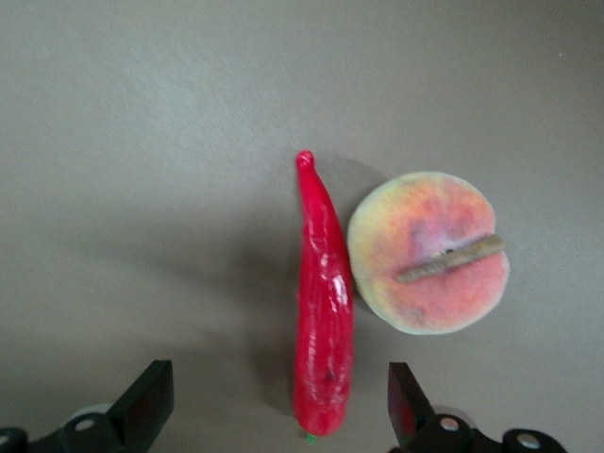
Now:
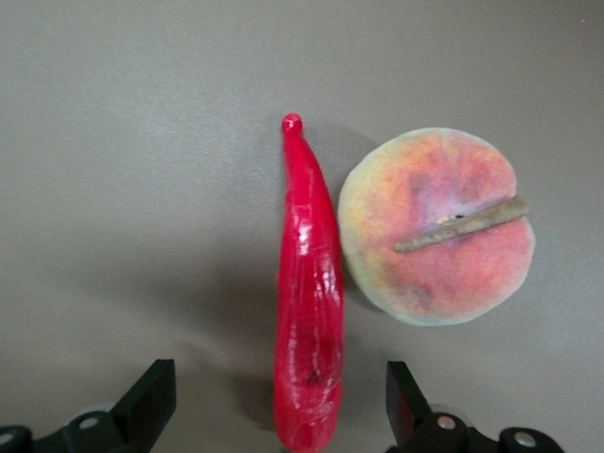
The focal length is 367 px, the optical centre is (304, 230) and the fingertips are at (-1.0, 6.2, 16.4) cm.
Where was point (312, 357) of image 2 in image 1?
[328, 361]
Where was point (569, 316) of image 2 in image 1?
[541, 313]
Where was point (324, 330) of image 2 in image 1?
[338, 340]
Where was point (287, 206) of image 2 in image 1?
[305, 237]
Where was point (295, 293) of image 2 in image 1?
[314, 311]
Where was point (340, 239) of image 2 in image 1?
[350, 265]
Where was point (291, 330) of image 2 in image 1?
[311, 340]
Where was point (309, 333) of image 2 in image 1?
[325, 342]
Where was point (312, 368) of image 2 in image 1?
[328, 369]
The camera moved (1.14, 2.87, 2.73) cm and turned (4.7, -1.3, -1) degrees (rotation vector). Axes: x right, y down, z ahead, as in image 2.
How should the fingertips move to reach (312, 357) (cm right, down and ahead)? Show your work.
Same point in image 1: (328, 361)
Lens distortion: small
Corrected for the turn = (328, 361) rotated by (-4.7, 1.3, 1) degrees = (335, 397)
Shift in y = 397 − 357 = 40 px
Pixels from centre = 397 − 230 = 167 px
Depth = (focal length × move down − pixels from centre × move ahead) / shift = (367 × 2.87 − 167 × 2.73) / 40 = (1053.29 − 455.91) / 40 = 597.38 / 40 = 14.9 cm
Right of the camera = (x − centre x) × depth / focal length = (312 − 304) × 14.9 / 367 = 0.3 cm
Down from the camera = (y − centre y) × depth / focal length = (357 − 230) × 14.9 / 367 = 5.2 cm
Offset = (right, down, depth) − fingertips = (0.3, 5.2, 14.9) − (-1.0, 6.2, 16.4) = (1.3, -1.0, -1.5) cm
Would the fingertips close on that exact spot? maybe
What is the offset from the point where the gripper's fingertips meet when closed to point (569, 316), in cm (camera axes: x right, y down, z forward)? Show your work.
Same point in image 1: (541, 313)
Lens distortion: small
Corrected for the turn = (541, 313) rotated by (-4.7, 1.3, 1) degrees = (557, 351)
Shift in y = 351 − 316 = 35 px
Pixels from centre = 351 − 230 = 121 px
Depth = (focal length × move down − pixels from centre × move ahead) / shift = (367 × 2.87 − 121 × 2.73) / 35 = (1053.29 − 330.33) / 35 = 722.96 / 35 = 20.7 cm
Right of the camera = (x − centre x) × depth / focal length = (569 − 304) × 20.7 / 367 = 14.9 cm
Down from the camera = (y − centre y) × depth / focal length = (316 − 230) × 20.7 / 367 = 4.9 cm
Offset = (right, down, depth) − fingertips = (14.9, 4.9, 20.7) − (-1.0, 6.2, 16.4) = (15.9, -1.3, 4.3) cm
Would the fingertips close on that exact spot? no
